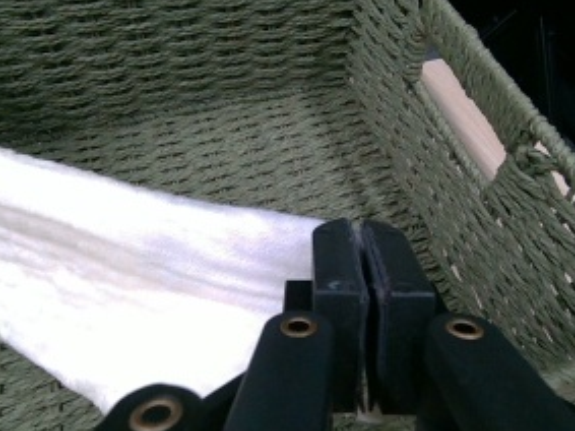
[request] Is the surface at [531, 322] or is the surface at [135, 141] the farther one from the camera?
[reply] The surface at [135, 141]
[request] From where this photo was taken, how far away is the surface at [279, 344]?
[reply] ~6.5 centimetres
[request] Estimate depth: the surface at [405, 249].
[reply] ~8.9 centimetres
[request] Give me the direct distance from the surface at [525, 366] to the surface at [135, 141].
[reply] ~28.9 centimetres
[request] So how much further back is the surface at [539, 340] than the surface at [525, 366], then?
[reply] ~12.0 centimetres
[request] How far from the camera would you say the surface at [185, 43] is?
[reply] ~28.1 centimetres
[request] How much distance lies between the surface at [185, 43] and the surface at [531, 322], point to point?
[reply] ~24.7 centimetres
